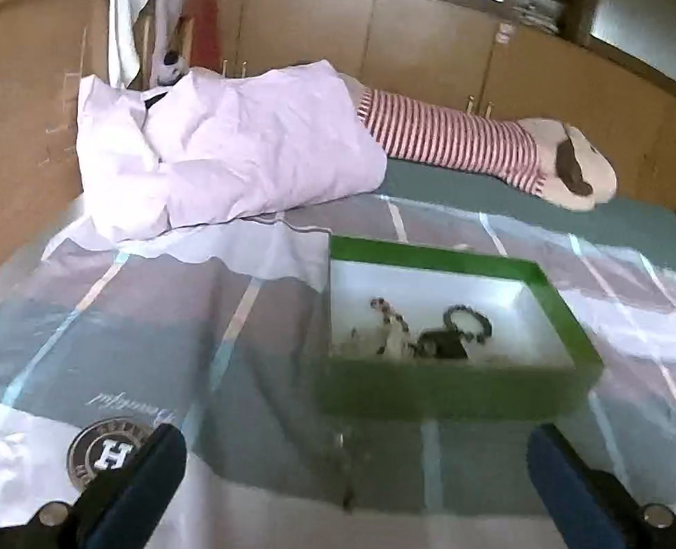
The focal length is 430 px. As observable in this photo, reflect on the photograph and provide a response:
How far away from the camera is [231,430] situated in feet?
1.060

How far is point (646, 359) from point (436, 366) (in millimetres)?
400

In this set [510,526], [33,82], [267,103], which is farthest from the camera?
[267,103]

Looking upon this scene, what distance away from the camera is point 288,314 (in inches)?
18.37

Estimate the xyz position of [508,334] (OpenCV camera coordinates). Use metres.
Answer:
(0.210, 0.072, 0.490)

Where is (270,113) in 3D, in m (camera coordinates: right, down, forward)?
(-0.116, -0.277, 0.686)

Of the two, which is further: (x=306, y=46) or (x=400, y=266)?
(x=306, y=46)

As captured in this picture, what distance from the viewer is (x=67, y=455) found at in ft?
0.878

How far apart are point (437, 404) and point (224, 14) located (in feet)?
4.008

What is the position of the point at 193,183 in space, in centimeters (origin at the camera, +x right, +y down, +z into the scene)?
(-20.1, -12.8, 55.8)

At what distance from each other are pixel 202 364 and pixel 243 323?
3.17 inches

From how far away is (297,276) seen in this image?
0.531 metres

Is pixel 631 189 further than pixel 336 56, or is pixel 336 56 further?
pixel 631 189

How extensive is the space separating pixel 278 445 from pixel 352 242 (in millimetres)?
255

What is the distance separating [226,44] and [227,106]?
64.9cm

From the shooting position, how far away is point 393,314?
489mm

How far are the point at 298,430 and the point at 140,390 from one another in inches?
5.81

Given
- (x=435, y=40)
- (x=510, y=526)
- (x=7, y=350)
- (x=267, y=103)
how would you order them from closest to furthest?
(x=510, y=526) < (x=7, y=350) < (x=267, y=103) < (x=435, y=40)

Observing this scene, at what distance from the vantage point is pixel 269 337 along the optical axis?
43.0 centimetres

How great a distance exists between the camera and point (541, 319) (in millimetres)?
479

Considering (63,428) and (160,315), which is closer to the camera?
(63,428)

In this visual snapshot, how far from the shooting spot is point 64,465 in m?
0.259

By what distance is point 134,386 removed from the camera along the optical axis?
0.344 m
